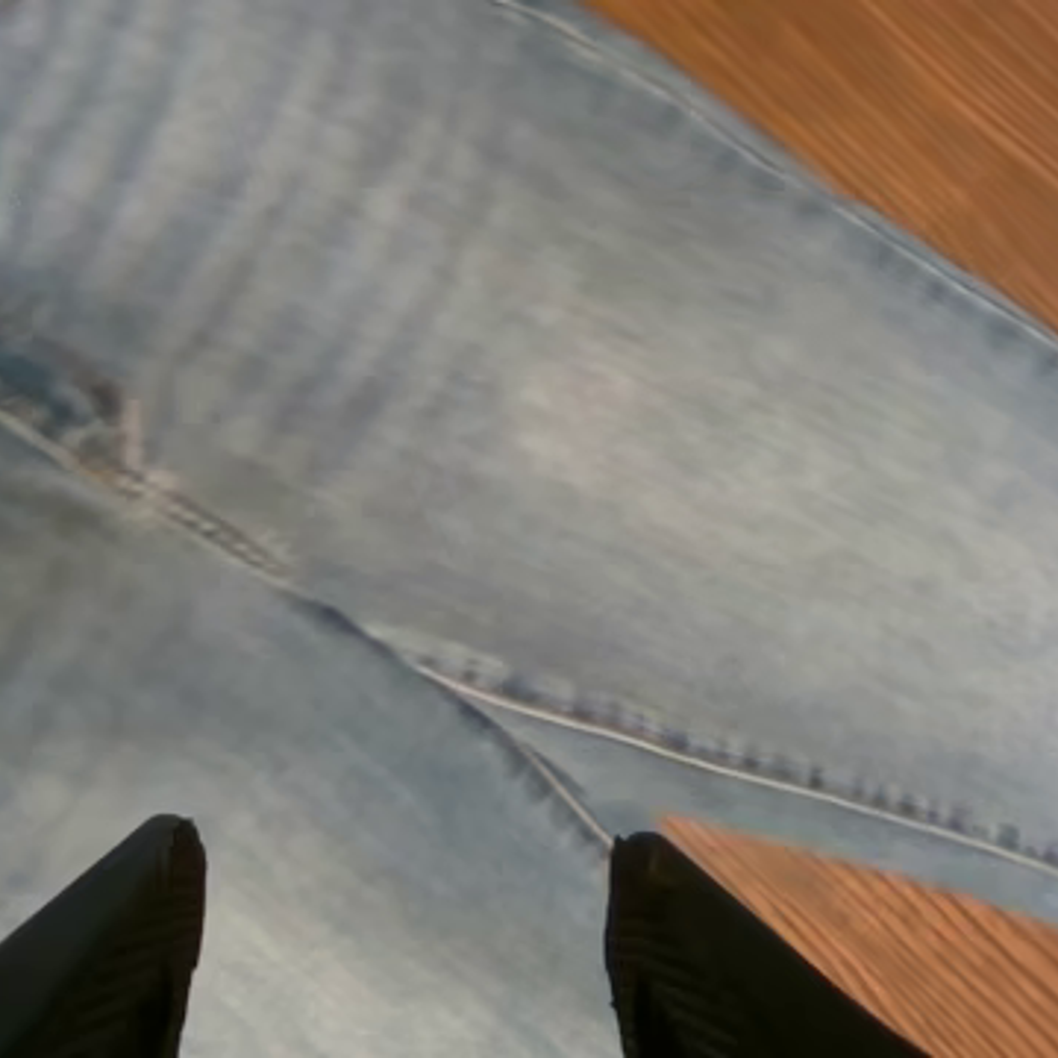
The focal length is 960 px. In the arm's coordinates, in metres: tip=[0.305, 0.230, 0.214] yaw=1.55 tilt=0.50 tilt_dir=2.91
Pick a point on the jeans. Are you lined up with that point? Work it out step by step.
Jeans: at (236, 412)
Spot straight below the gripper: (332, 653)
Offset right in the picture ≈ -0.033 m
Offset up in the picture ≈ 0.078 m
Picture right, in the arm's axes = (cos(yaw), sin(yaw)) = (cos(1.55), sin(1.55)) = (0.021, 1.000)
Picture up, in the arm's axes = (-sin(yaw), cos(yaw)) = (-1.000, 0.021)
Move = offset right × picture right + offset up × picture up = -0.033 × (0.021, 1.000) + 0.078 × (-1.000, 0.021) = (-0.079, -0.031) m
Goal = tip + move = (0.305, 0.230) + (-0.079, -0.031) = (0.226, 0.199) m
Distance to move = √((-0.079)² + (-0.031)²) = 0.085 m
Lined up (within 0.02 m)? 0.085 ≥ 0.02, so no
